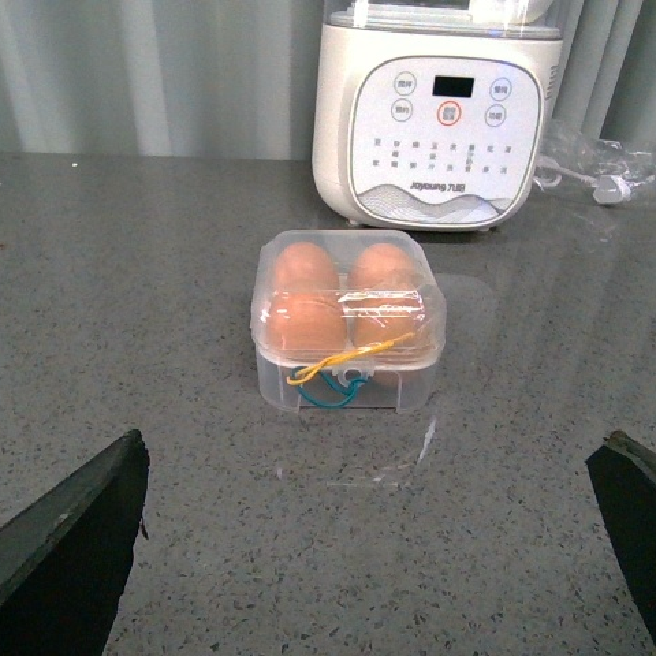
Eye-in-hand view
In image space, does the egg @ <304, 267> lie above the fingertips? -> Yes.
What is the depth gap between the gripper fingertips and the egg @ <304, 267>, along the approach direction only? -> About 20.9 centimetres.
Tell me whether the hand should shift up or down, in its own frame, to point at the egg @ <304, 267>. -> Go down.
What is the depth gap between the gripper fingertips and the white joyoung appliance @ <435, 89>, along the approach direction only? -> About 37.7 centimetres.
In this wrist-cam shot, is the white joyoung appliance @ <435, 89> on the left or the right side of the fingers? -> Hmm, right.
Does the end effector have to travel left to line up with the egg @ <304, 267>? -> Yes
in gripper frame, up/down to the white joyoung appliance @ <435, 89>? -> 2.5 centimetres up in the wrist view.
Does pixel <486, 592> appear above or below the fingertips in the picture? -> Pixel <486, 592> appears below the fingertips in the picture.
